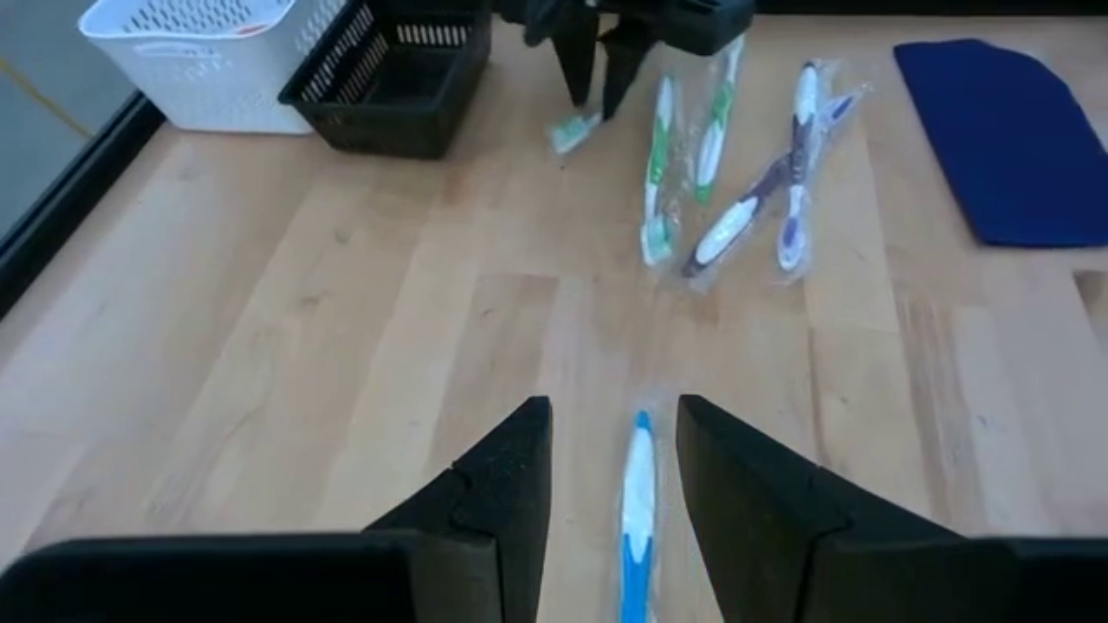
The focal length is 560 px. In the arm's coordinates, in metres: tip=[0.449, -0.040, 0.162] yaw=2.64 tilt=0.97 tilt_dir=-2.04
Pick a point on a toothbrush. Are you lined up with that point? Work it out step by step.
Toothbrush: pixel (636, 535)
Spot straight below the gripper: (603, 579)
Offset right in the image ~ 0.015 m
Offset up in the image ~ 0.018 m
Image right, in the arm's axes = (cos(yaw), sin(yaw)) = (cos(2.64), sin(2.64)) = (-0.877, 0.481)
Image up, in the arm's axes = (-sin(yaw), cos(yaw)) = (-0.481, -0.877)
Move = offset right * image right + offset up * image up = 0.015 * (-0.877, 0.481) + 0.018 * (-0.481, -0.877) = (-0.022, -0.009) m
New position = tip + move = (0.449, -0.040) + (-0.022, -0.009) = (0.427, -0.049) m
Length of the move = sqrt((-0.022)**2 + (-0.009)**2) = 0.024 m
Lined up (within 0.02 m)? 0.024 >= 0.02, so no
